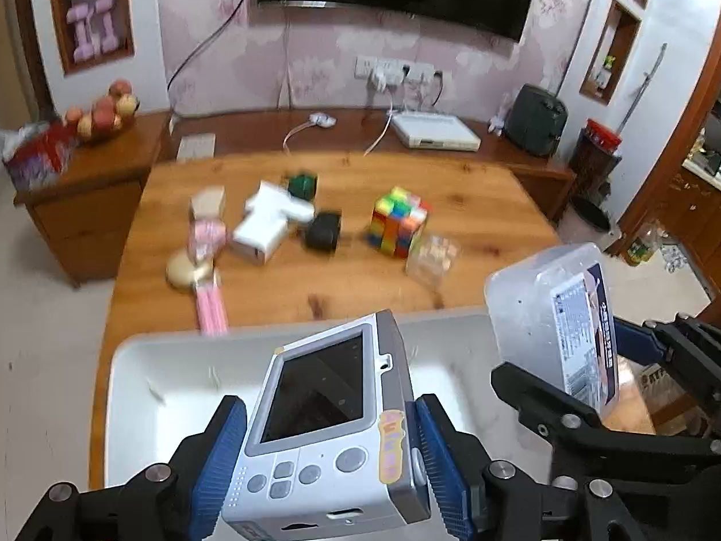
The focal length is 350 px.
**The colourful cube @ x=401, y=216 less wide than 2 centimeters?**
no

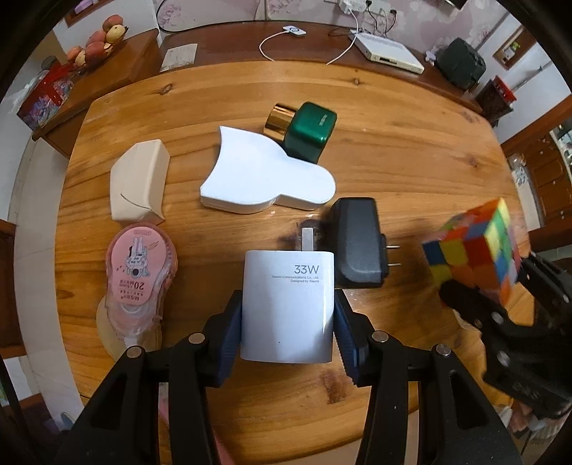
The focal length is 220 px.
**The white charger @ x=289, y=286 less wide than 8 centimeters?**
yes

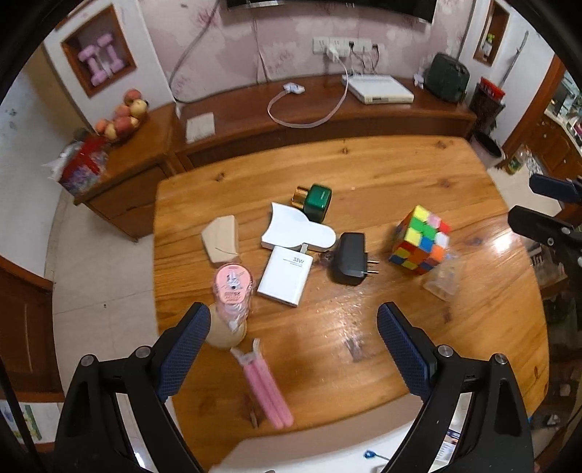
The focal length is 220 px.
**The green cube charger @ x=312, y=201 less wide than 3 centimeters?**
no

